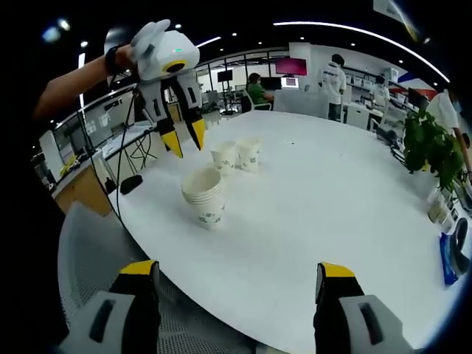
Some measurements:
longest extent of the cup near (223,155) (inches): 3.6
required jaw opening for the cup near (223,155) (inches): 2.4
